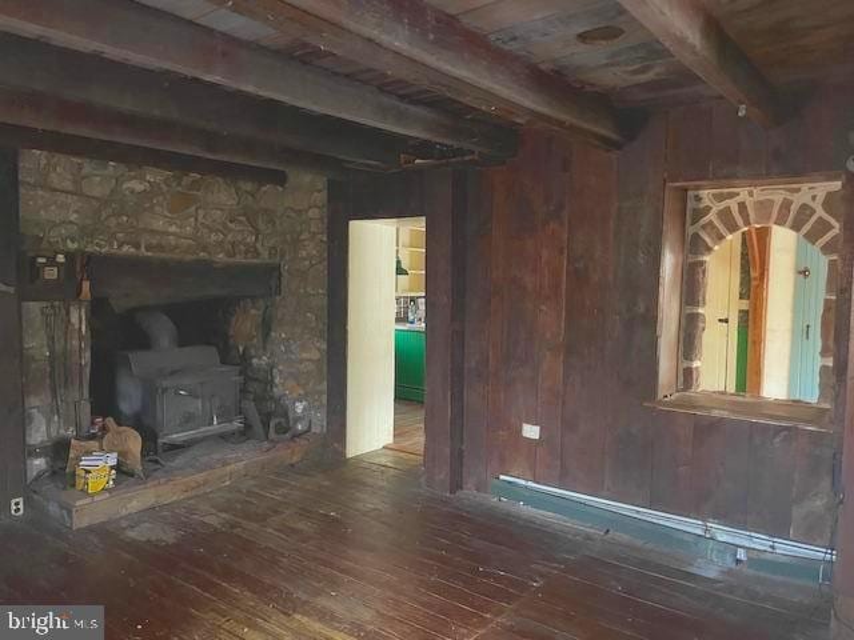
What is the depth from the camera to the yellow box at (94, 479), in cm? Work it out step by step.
Opposite edges: (75, 474), (115, 474)
True span parallel to the image plane ≈ 21.3 cm
Apparent span = 115 - 75 = 40 px
Focal length ≈ 640 px
Depth = focal length · true span / apparent span = 640 · 21.3 / 40 = 340.8 cm
